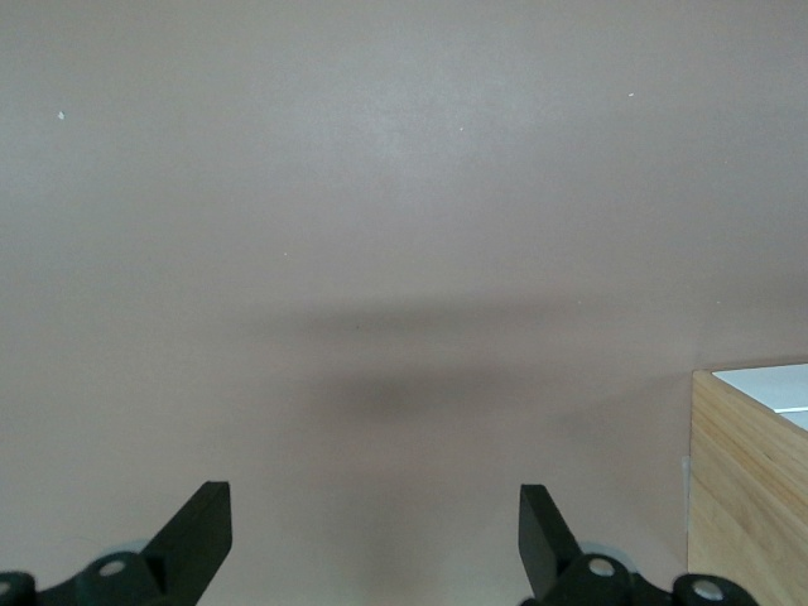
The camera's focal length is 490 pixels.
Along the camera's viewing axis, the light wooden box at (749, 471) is 45.0 cm out.
